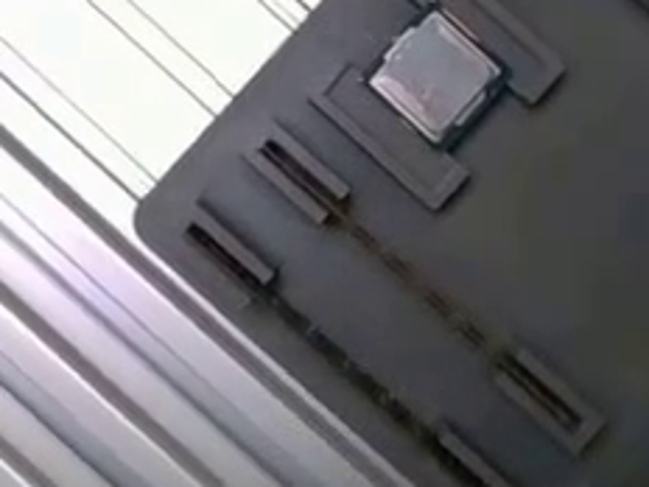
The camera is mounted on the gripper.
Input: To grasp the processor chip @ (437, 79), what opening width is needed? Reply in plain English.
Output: Just about 35 mm.
